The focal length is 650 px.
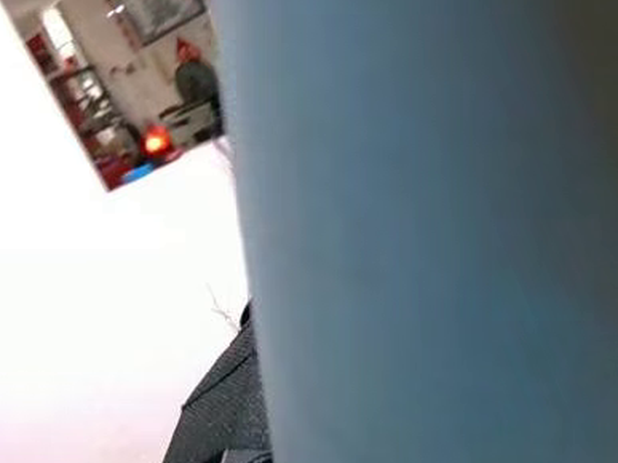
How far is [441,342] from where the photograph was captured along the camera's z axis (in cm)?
4.1

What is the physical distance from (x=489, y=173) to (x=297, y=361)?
21 mm

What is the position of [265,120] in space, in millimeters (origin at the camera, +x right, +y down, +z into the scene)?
(-2, -7, 39)

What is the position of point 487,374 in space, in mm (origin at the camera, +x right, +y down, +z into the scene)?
(11, 9, 41)

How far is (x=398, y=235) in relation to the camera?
0.038m

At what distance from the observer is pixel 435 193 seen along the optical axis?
36mm

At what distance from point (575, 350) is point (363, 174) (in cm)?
1.7

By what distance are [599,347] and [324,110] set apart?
0.074ft

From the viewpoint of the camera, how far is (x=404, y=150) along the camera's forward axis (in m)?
0.036

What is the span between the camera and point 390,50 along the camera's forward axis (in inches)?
1.32

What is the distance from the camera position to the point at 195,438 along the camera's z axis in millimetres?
74

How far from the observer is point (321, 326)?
0.145ft

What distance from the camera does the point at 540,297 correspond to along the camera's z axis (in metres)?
0.038

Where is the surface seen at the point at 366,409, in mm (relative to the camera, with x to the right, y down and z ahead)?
(4, 12, 45)

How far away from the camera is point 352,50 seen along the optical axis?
3.4cm
